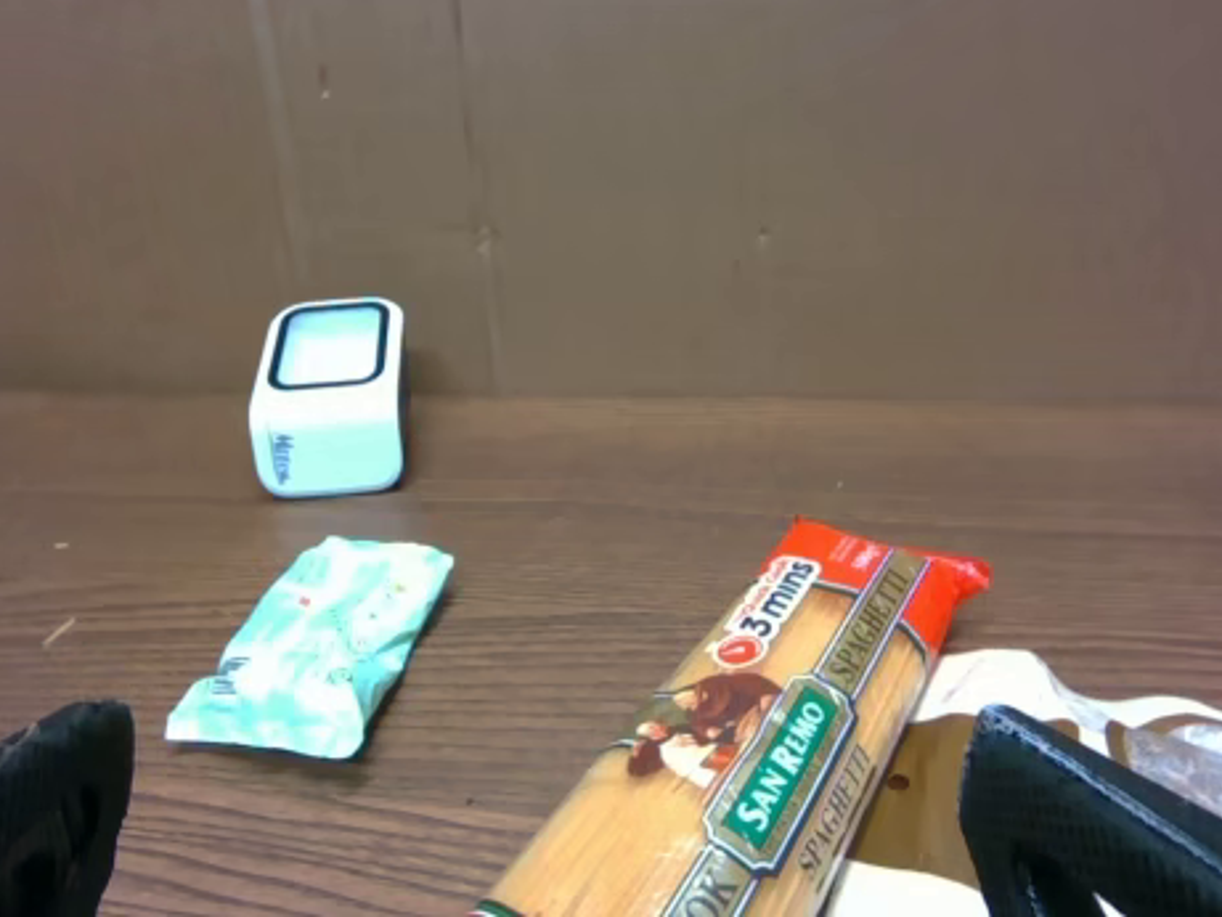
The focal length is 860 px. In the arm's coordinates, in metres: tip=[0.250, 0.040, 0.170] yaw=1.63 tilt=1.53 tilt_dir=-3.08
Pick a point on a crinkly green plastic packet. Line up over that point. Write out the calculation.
Crinkly green plastic packet: at (316, 653)
Spot straight below the gripper: below the image
Gap right in the image ~ -0.105 m
Gap up in the image ~ 0.206 m
Image right, in the arm's axes = (cos(yaw), sin(yaw)) = (cos(1.63), sin(1.63)) = (-0.059, 0.998)
Image up, in the arm's axes = (-sin(yaw), cos(yaw)) = (-0.998, -0.059)
Move = gap right * image right + gap up * image up = -0.105 * (-0.059, 0.998) + 0.206 * (-0.998, -0.059) = (-0.199, -0.117) m
New position = tip + move = (0.250, 0.040) + (-0.199, -0.117) = (0.051, -0.077) m
Length of the move = sqrt((-0.199)**2 + (-0.117)**2) = 0.231 m
Lined up to begin with (within 0.02 m)? 0.231 >= 0.02, so no
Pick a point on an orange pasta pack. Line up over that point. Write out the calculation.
Orange pasta pack: at (703, 822)
Spot straight below the gripper: below the image
Gap right in the image ~ 0.039 m
Gap up in the image ~ 0.111 m
Image right, in the arm's axes = (cos(yaw), sin(yaw)) = (cos(1.63), sin(1.63)) = (-0.059, 0.998)
Image up, in the arm's axes = (-sin(yaw), cos(yaw)) = (-0.998, -0.059)
Move = gap right * image right + gap up * image up = 0.039 * (-0.059, 0.998) + 0.111 * (-0.998, -0.059) = (-0.113, 0.032) m
New position = tip + move = (0.250, 0.040) + (-0.113, 0.032) = (0.137, 0.072) m
Length of the move = sqrt((-0.113)**2 + 0.032**2) = 0.117 m
Lined up to begin with (within 0.02 m)? 0.117 >= 0.02, so no
